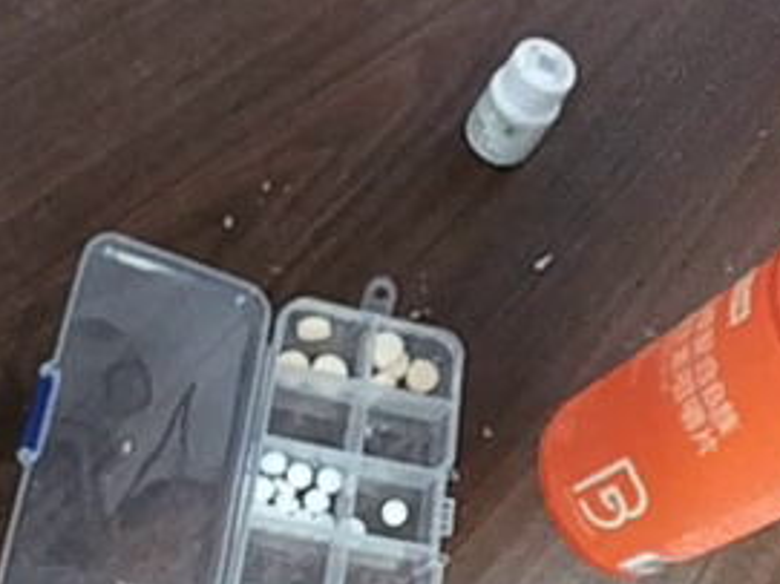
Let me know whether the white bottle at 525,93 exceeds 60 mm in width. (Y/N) N
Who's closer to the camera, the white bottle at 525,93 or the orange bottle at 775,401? the orange bottle
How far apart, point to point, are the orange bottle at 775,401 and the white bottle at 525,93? 200 mm
